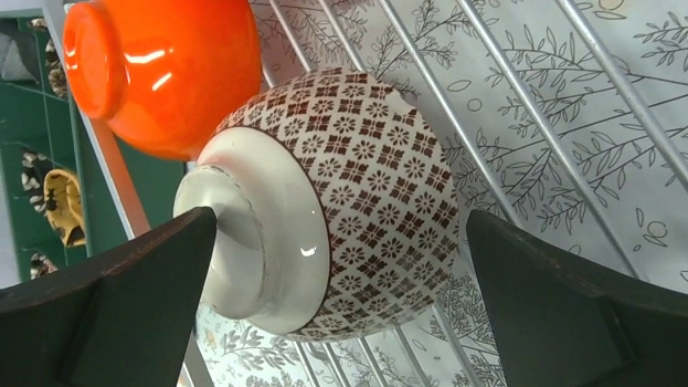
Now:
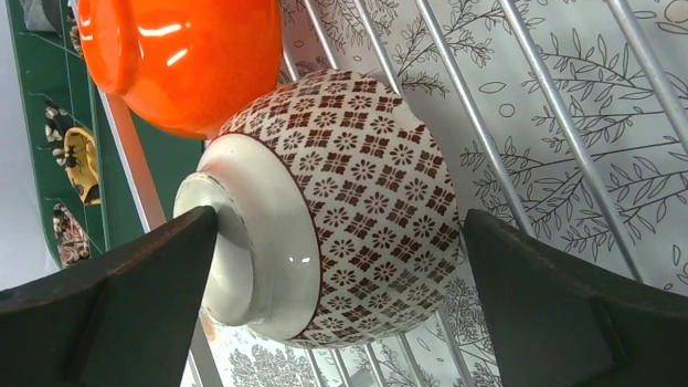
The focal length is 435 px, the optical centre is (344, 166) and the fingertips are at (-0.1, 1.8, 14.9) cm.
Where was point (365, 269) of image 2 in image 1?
[373, 245]
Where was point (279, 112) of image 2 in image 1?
[277, 103]
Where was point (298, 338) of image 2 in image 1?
[308, 327]
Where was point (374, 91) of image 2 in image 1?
[366, 81]
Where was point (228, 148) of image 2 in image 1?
[228, 141]
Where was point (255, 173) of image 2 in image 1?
[258, 159]
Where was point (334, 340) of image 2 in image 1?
[344, 325]
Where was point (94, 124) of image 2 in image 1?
[77, 160]
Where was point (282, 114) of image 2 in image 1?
[280, 105]
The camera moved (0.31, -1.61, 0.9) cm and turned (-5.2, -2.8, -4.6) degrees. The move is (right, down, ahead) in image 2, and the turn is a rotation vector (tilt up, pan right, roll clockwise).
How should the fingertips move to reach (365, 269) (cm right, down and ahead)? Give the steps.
Same point in image 1: (373, 245)
Lens distortion: small
Corrected for the turn = (373, 245) rotated by (5.2, 2.8, 4.6) degrees = (389, 208)
Shift in y = 208 − 269 = -61 px
Pixels from centre = 208 − 166 = 42 px
Depth = (focal length × move down − pixels from centre × move ahead) / shift = (435 × (-1.61) − 42 × 0.9) / (-61) = (-700.35 − 37.8) / (-61) = -738.15 / (-61) = 12.1 cm
Right of the camera = (x − centre x) × depth / focal length = (365 − 344) × 12.1 / 435 = 0.6 cm
Down from the camera = (y − centre y) × depth / focal length = (269 − 166) × 12.1 / 435 = 2.9 cm
From the fingertips = (right, down, depth) − fingertips = (0.6, 2.9, 12.1) − (-0.1, 1.8, 14.9) = (0.7, 1.1, -2.8) cm
Between the fingers? maybe
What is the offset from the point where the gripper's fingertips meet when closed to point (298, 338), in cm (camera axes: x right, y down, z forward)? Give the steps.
Same point in image 1: (308, 327)
Lens distortion: small
Corrected for the turn = (308, 327) rotated by (5.2, 2.8, 4.6) degrees = (319, 281)
Shift in y = 281 − 338 = -57 px
Pixels from centre = 281 − 166 = 115 px
Depth = (focal length × move down − pixels from centre × move ahead) / shift = (435 × (-1.61) − 115 × 0.9) / (-57) = (-700.35 − 103.5) / (-57) = -803.85 / (-57) = 14.1 cm
Right of the camera = (x − centre x) × depth / focal length = (298 − 344) × 14.1 / 435 = -1.5 cm
Down from the camera = (y − centre y) × depth / focal length = (338 − 166) × 14.1 / 435 = 5.6 cm
From the fingertips = (right, down, depth) − fingertips = (-1.5, 5.6, 14.1) − (-0.1, 1.8, 14.9) = (-1.4, 3.8, -0.8) cm
Between the fingers? maybe
